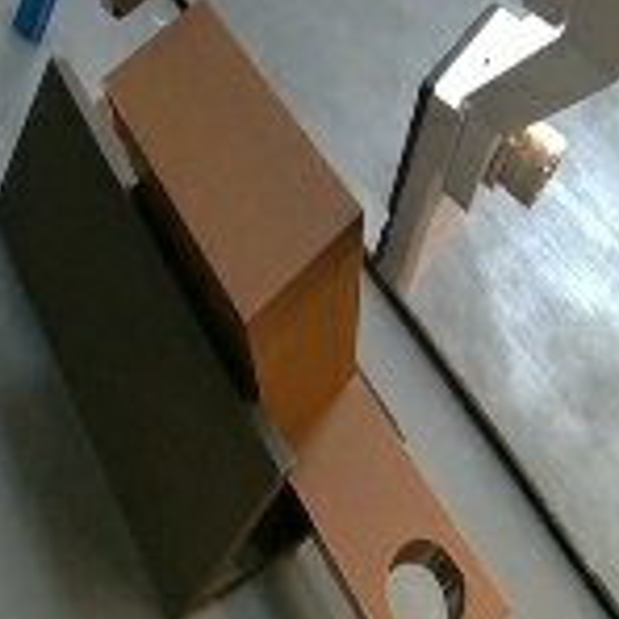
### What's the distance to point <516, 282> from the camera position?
392 mm

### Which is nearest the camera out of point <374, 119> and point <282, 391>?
point <282, 391>

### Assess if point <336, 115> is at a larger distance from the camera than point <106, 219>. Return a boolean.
true

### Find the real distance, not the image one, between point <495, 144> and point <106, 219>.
111 mm

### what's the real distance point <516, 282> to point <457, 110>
304 mm

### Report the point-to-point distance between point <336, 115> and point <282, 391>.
290 mm

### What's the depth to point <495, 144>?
106 mm

